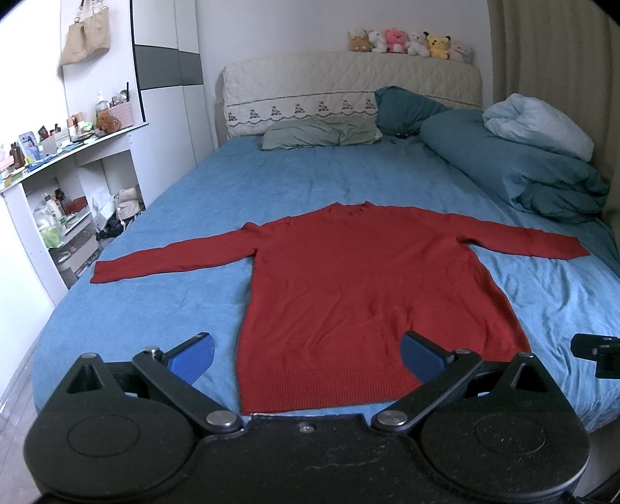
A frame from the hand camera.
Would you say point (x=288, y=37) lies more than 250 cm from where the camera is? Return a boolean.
False
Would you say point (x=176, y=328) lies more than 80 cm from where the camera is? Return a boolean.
False
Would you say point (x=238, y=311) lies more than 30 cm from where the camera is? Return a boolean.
True
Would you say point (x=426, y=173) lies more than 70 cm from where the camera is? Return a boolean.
True
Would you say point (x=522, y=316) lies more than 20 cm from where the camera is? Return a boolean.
True
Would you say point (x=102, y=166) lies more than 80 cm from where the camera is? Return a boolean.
True
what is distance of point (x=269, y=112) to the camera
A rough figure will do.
~171 cm.
